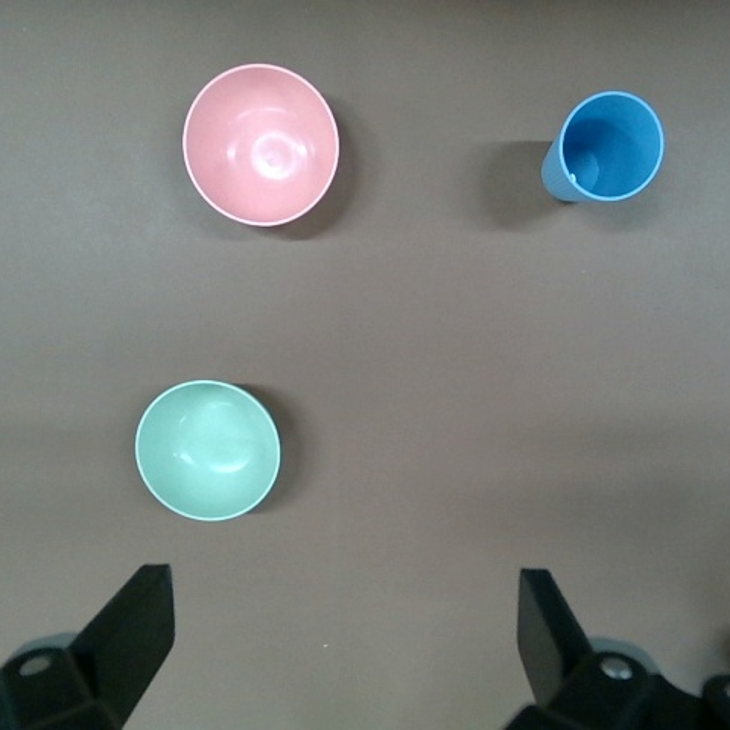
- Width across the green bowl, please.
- 13.4 centimetres.
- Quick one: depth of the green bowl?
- 60.1 centimetres.
